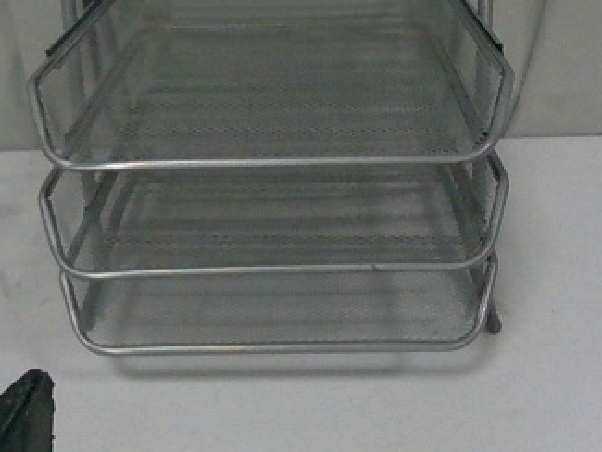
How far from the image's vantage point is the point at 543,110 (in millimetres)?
725

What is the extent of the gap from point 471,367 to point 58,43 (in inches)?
12.68

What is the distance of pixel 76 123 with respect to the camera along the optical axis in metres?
0.402

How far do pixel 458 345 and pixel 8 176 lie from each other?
0.475 m

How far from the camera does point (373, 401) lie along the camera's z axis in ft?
1.508

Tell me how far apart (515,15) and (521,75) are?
0.061m

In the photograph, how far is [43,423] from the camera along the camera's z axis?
0.095 meters

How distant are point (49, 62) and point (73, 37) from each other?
1.71 inches

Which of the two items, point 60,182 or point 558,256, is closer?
point 60,182

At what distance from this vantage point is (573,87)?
71.1cm

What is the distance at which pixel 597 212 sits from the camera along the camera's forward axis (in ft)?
2.091

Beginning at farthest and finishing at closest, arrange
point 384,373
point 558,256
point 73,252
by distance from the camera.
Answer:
point 558,256
point 384,373
point 73,252

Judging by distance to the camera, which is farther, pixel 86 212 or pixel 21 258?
pixel 21 258

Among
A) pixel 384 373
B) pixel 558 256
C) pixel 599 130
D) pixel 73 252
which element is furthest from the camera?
pixel 599 130

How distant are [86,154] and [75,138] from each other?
0.036 feet

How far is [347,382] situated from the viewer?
0.472m

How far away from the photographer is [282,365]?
0.486m

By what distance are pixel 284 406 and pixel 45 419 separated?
370 millimetres

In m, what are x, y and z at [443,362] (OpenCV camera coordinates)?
(0.092, 0.088, 0.488)

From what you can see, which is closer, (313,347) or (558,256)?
(313,347)

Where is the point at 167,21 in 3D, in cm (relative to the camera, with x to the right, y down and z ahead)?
(-12.2, -18.8, 66.6)

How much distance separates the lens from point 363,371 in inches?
18.97

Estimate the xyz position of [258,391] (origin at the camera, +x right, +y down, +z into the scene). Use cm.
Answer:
(-2.7, 10.4, 46.6)
